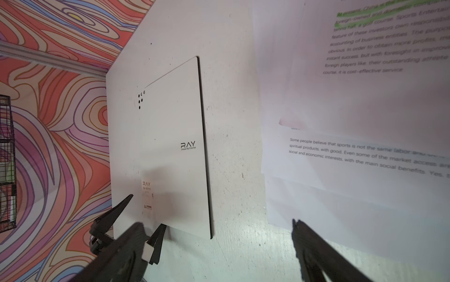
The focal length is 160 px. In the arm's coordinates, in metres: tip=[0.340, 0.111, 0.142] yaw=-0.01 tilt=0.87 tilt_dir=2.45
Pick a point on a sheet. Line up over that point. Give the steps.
Sheet: pixel (369, 86)
Where the gripper would land: (287, 188)
Error right in the image ≈ 0.073 m
Error up in the image ≈ 0.096 m
Image right, in the arm's axes = (cos(yaw), sin(yaw)) = (cos(-0.01), sin(-0.01)) = (1.000, -0.010)
Image up, in the arm's axes = (-sin(yaw), cos(yaw)) = (0.010, 1.000)
Move = error right · image right + error up · image up = 0.073 · (1.000, -0.010) + 0.096 · (0.010, 1.000) = (0.074, 0.095) m
Goal = tip + move = (0.340, 0.111) + (0.074, 0.095) = (0.414, 0.206) m
Length of the move = √(0.074² + 0.095²) = 0.120 m
Lined up before the move (within 0.02 m)? 0.120 ≥ 0.02, so no
